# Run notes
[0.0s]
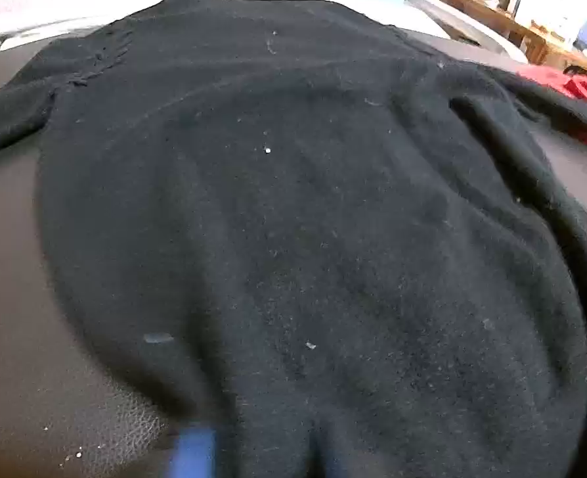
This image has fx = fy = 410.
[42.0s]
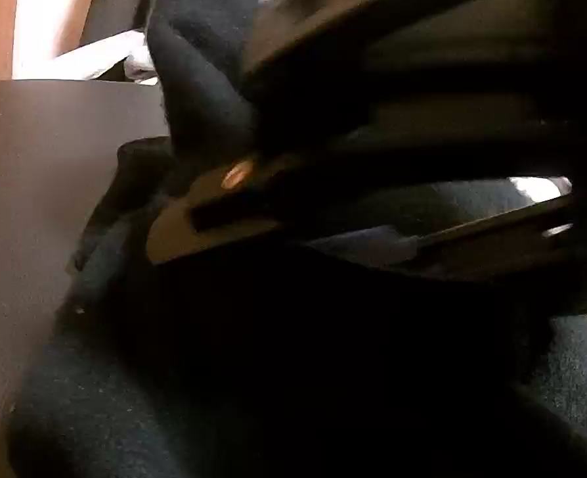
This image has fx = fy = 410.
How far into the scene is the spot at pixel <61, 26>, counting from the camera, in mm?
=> From the viewpoint of this photo, the spot at pixel <61, 26> is 1019 millimetres away.
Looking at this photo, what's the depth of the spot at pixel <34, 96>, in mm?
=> The camera sees the spot at pixel <34, 96> at a depth of 343 millimetres.
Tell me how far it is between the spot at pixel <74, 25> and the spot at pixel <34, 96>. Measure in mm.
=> The straight-line distance between the spot at pixel <74, 25> and the spot at pixel <34, 96> is 965 millimetres.
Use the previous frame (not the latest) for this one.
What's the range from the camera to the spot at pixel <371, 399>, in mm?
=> Relative to the camera, the spot at pixel <371, 399> sits at a depth of 126 millimetres.
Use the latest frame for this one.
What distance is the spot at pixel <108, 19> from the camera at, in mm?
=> Measured from the camera, the spot at pixel <108, 19> is 876 millimetres away.
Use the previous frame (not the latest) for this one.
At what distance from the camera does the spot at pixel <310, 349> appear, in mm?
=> In camera coordinates, the spot at pixel <310, 349> has a depth of 138 millimetres.
